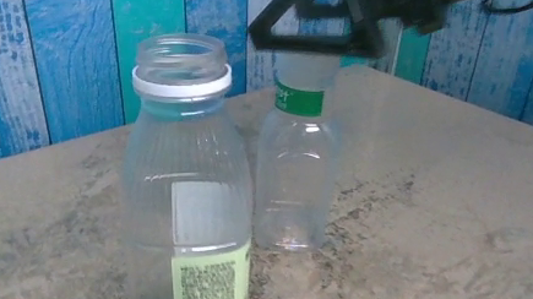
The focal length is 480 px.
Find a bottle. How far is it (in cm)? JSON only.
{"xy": [186, 204], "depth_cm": 19.6}
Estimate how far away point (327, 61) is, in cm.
31.4
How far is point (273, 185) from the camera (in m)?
0.358
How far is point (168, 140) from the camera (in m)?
0.191
